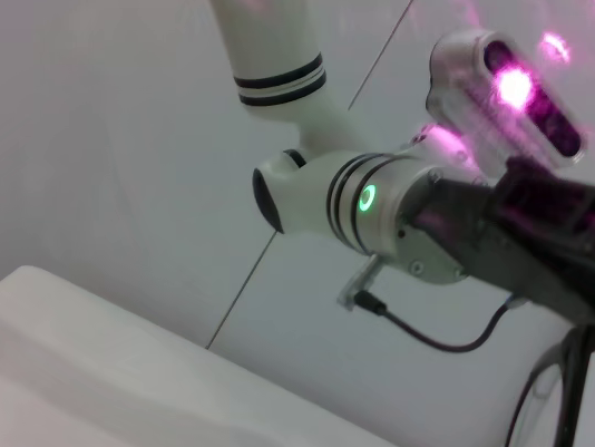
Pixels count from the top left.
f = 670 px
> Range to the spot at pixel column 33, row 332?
about 58.1 cm
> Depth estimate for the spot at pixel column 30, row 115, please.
about 75.7 cm
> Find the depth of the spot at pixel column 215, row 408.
about 62.7 cm
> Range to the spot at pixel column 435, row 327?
about 81.3 cm
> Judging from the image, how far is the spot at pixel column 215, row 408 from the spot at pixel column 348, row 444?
about 18.2 cm
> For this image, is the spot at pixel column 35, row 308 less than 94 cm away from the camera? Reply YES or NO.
YES
